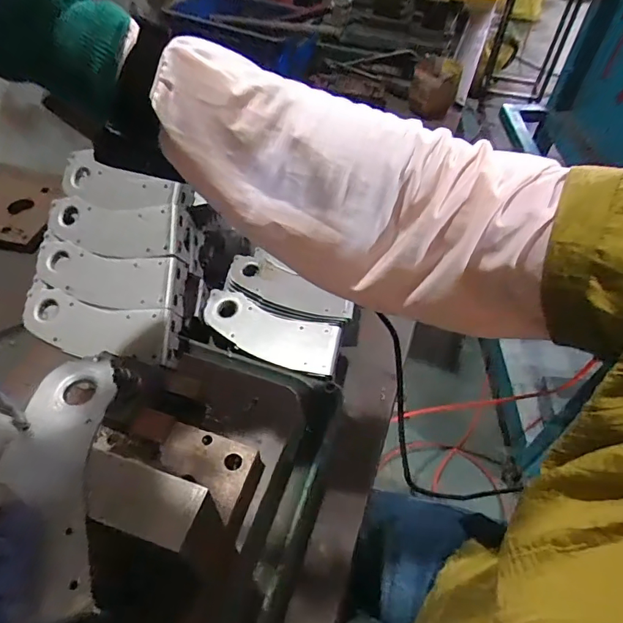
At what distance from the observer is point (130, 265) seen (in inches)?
20.51

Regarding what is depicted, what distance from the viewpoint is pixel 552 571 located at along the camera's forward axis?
0.257 metres

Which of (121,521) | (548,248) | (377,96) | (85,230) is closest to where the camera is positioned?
(548,248)

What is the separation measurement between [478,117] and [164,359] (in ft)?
7.911

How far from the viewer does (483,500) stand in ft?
3.945

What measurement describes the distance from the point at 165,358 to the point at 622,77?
1002 millimetres

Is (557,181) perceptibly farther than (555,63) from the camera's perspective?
No

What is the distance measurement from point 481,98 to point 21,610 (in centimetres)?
271.2

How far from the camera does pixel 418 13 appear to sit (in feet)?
3.401

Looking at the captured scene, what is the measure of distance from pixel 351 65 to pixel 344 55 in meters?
0.027

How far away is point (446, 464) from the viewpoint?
1246 mm

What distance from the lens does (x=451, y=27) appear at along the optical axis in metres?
1.131

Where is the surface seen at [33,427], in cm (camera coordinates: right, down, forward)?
(-18.8, 7.9, 31.2)

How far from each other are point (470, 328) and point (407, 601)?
39.1 cm

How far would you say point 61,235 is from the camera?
0.552m

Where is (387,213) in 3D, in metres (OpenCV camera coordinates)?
(0.047, -0.060, 0.285)

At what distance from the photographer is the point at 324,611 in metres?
0.417

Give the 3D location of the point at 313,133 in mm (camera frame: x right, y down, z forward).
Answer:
(1, -103, 268)

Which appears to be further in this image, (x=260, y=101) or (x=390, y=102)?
(x=390, y=102)

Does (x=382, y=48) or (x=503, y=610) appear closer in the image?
(x=503, y=610)

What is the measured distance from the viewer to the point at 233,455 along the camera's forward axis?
1.336 ft

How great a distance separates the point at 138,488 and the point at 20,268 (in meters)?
0.516

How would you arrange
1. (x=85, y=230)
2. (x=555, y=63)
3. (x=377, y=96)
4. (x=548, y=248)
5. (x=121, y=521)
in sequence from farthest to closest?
(x=555, y=63) → (x=377, y=96) → (x=85, y=230) → (x=121, y=521) → (x=548, y=248)
